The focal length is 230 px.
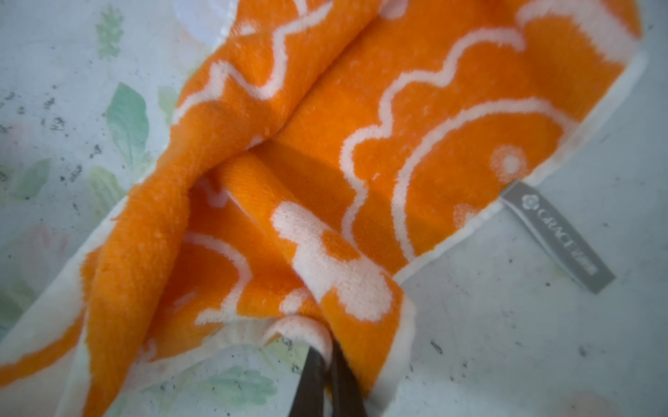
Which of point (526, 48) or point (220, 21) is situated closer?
point (526, 48)

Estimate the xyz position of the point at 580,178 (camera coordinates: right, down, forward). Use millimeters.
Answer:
(128, -20, 118)

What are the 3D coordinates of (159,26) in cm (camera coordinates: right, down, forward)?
(-11.0, -11.9, 15.3)

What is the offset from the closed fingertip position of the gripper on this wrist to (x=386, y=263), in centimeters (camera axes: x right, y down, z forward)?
(3.3, -2.8, 3.3)

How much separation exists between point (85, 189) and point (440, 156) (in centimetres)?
22.5

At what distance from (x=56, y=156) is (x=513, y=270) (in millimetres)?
292

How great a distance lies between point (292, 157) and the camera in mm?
130

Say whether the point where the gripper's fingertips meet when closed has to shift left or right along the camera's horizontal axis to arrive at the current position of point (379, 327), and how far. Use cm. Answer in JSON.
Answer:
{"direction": "right", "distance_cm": 1.7}

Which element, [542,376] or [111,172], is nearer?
[542,376]

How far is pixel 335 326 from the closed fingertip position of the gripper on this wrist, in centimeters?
2.5

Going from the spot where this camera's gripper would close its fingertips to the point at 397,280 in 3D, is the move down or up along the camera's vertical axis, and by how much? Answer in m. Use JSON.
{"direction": "up", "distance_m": 0.020}

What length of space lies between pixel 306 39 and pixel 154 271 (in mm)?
114

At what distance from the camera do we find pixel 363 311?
75mm

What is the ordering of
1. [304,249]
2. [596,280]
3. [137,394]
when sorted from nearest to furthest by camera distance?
[304,249]
[596,280]
[137,394]

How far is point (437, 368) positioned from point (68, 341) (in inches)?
6.46

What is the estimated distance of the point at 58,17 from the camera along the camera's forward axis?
0.164 m

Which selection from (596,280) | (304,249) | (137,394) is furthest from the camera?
(137,394)

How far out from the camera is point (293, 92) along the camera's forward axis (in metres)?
0.117

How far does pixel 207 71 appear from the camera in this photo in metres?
0.108

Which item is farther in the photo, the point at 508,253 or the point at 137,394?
the point at 137,394

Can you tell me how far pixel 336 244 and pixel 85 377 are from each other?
0.096 m

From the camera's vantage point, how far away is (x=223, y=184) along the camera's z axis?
0.359ft

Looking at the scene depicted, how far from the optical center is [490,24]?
123 millimetres

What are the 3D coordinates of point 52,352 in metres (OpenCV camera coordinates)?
(-0.104, 0.046, 0.087)

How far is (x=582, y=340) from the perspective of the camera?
0.116 m

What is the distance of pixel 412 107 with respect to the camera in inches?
4.99

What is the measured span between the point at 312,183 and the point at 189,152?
0.059 metres
